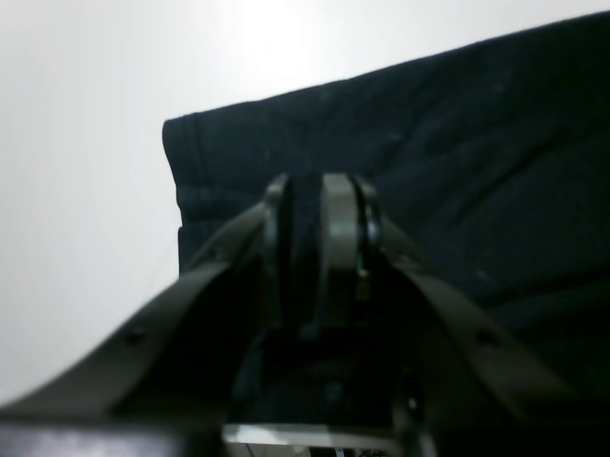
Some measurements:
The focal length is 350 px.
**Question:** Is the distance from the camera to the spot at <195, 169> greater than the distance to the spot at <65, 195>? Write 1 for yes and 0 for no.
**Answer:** 0

